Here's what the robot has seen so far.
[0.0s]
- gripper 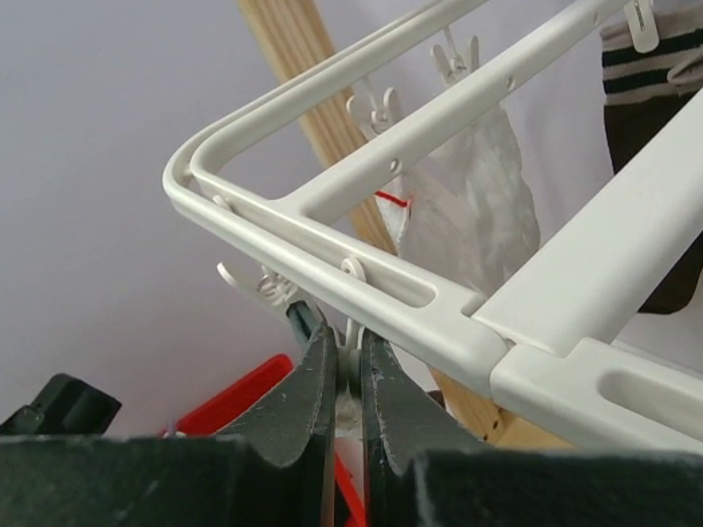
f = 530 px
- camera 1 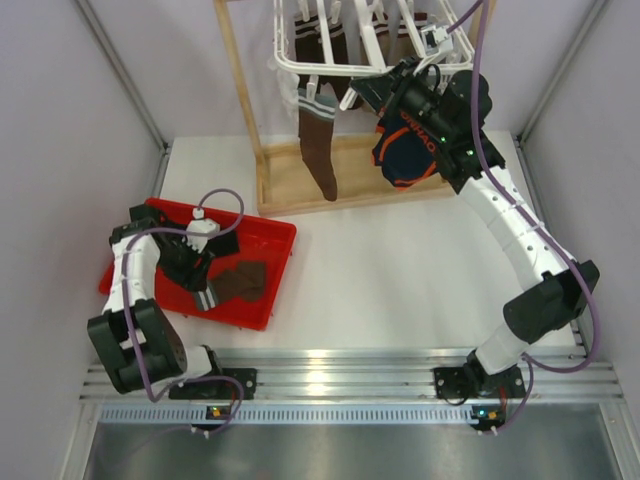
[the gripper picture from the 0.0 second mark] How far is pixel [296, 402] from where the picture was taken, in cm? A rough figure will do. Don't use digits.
Nine centimetres
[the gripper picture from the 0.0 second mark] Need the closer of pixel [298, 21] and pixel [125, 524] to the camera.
Pixel [125, 524]
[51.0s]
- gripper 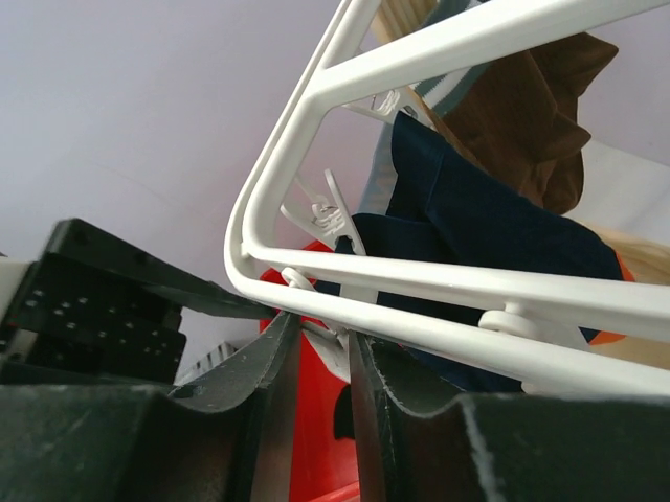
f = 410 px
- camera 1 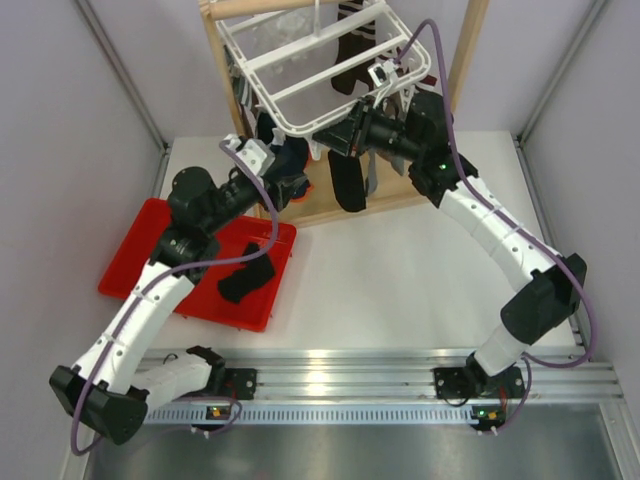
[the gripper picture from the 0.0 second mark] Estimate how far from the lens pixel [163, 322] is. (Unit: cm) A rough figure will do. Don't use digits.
Seventy-eight centimetres
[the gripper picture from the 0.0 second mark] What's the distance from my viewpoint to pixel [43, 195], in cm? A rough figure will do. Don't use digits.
Sixty-five centimetres
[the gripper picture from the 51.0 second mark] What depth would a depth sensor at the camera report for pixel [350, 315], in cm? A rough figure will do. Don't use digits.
Twelve centimetres
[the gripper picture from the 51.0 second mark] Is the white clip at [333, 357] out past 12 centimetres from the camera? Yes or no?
Yes
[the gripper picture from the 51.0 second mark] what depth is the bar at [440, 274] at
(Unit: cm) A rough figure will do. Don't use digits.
Eleven centimetres
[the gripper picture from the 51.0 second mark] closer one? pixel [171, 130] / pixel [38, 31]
Pixel [38, 31]
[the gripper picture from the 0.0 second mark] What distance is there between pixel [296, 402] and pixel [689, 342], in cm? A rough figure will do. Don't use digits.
Fifty-nine centimetres
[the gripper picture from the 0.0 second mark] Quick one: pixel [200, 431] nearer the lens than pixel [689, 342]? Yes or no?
No
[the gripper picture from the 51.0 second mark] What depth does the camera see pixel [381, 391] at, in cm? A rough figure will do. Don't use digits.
Seven centimetres
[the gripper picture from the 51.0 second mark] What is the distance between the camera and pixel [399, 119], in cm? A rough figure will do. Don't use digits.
Twenty-five centimetres
